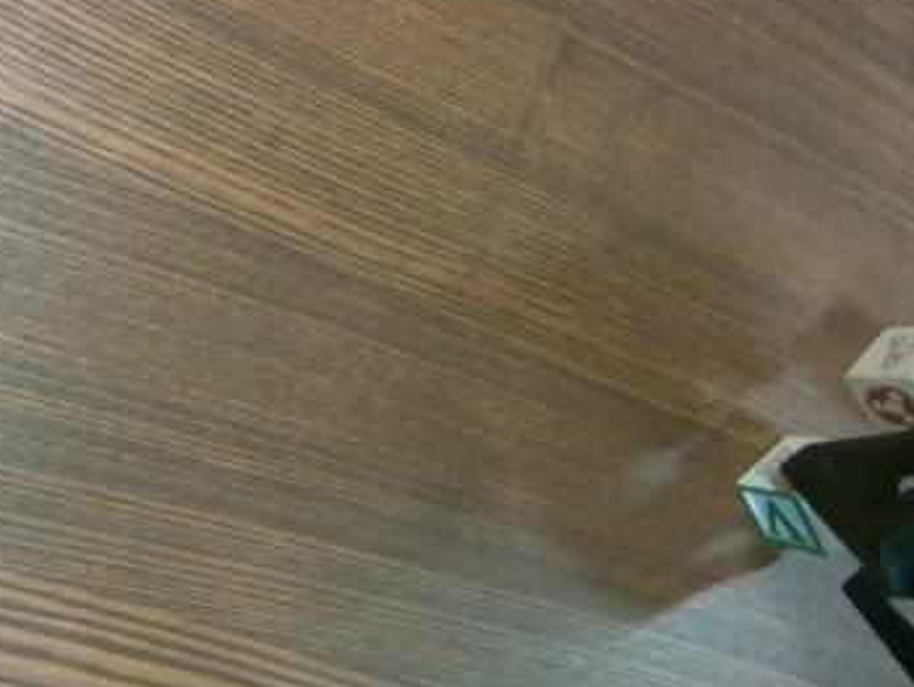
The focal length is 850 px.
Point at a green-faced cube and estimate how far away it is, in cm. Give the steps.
Location: (792, 528)
Endpoints: (776, 444), (794, 547)
Size in the image = sqrt((794 - 776)^2 + (547 - 444)^2) = 105 px
True size: about 3.8 cm
Distance from the camera = focal length * true size / size in the image = 850 * 3.8 / 105 = 30.8 cm
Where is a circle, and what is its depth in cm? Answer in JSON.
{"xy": [891, 400], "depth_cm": 31.8}
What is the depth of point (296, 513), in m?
0.267
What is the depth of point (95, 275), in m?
0.242
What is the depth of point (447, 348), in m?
0.277
